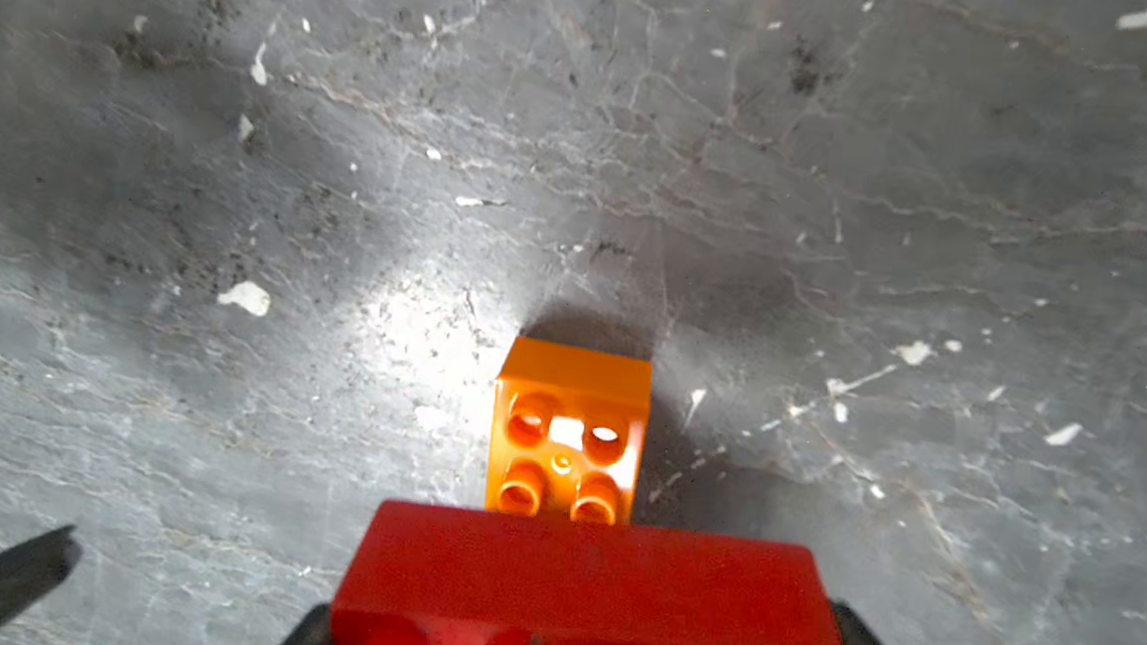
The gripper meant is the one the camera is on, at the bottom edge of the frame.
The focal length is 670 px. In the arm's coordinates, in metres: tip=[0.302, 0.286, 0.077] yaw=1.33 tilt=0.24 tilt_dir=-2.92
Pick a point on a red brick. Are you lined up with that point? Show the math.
Red brick: pixel (584, 574)
Where the gripper would land: (593, 637)
Offset right in the image ≈ -0.001 m
Offset up in the image ≈ 0.012 m
Image right, in the arm's axes = (cos(yaw), sin(yaw)) = (cos(1.33), sin(1.33)) = (0.238, 0.971)
Image up, in the arm's axes = (-sin(yaw), cos(yaw)) = (-0.971, 0.238)
Move = offset right * image right + offset up * image up = -0.001 * (0.238, 0.971) + 0.012 * (-0.971, 0.238) = (-0.012, 0.002) m
New position = tip + move = (0.302, 0.286) + (-0.012, 0.002) = (0.290, 0.288) m
Distance to move = sqrt((-0.012)^2 + 0.002^2) = 0.012 m
Lined up (within 0.02 m)? 0.012 < 0.02, so yes
